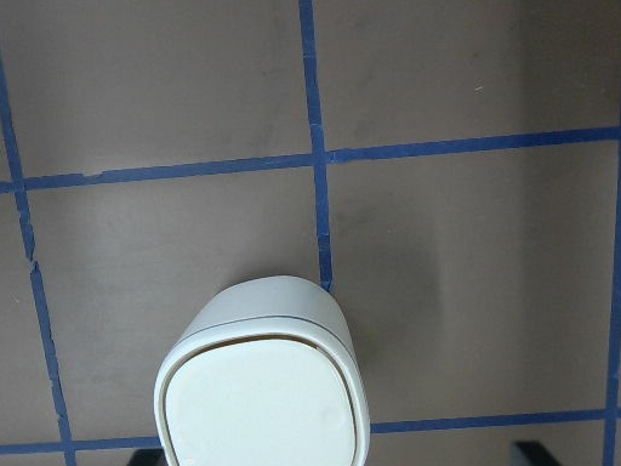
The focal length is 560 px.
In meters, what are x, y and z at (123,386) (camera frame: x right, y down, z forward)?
(-0.164, 0.135, 0.484)

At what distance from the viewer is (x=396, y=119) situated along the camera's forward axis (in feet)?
1.419

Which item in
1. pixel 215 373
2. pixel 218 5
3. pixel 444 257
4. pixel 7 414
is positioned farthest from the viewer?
pixel 7 414

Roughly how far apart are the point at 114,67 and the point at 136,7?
4.6 centimetres

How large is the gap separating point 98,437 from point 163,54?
0.336 meters

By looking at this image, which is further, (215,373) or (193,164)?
(193,164)

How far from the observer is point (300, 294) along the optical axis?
1.305 feet

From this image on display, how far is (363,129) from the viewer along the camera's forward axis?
43.4 cm

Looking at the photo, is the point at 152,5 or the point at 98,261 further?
the point at 98,261

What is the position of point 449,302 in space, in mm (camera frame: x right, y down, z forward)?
(114, 58, 464)

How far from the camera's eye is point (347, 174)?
442 millimetres

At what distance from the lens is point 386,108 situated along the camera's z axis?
43.1cm

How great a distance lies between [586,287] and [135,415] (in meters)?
0.399

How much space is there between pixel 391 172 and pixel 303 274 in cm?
10.8

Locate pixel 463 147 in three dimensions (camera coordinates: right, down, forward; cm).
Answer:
(11.8, -6.6, 43.6)

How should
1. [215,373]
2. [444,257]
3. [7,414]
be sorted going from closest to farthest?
[215,373] < [444,257] < [7,414]

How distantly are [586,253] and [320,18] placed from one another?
0.277 m

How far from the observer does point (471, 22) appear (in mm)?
417

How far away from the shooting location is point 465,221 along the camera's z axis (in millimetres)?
449

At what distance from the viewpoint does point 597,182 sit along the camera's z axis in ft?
1.447

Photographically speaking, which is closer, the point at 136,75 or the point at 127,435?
the point at 136,75

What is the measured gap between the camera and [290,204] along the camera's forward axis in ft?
1.467

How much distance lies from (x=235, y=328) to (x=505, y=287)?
241 mm
